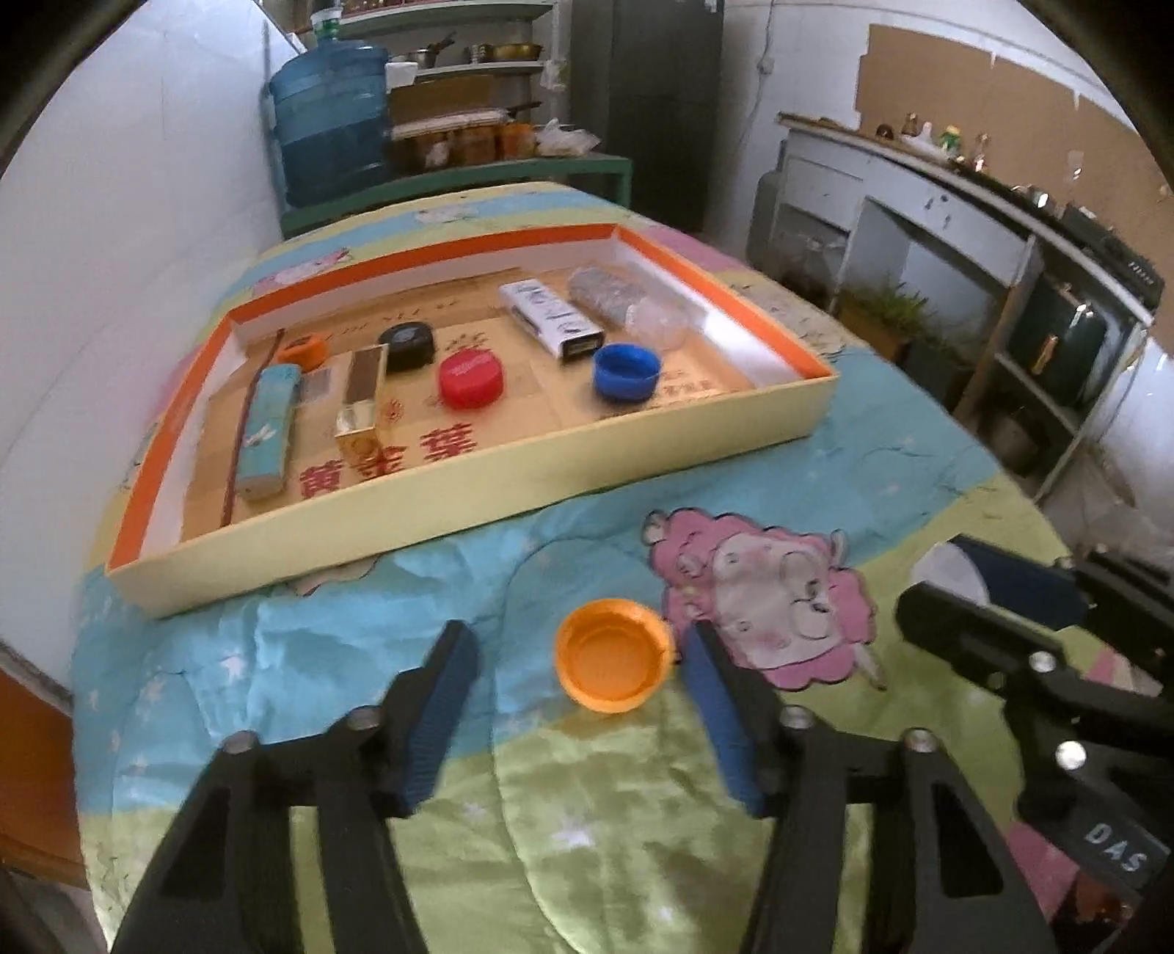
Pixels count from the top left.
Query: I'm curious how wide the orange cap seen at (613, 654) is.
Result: 3.2 cm wide.
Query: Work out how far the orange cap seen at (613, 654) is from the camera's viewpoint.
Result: It's 11.7 cm away.
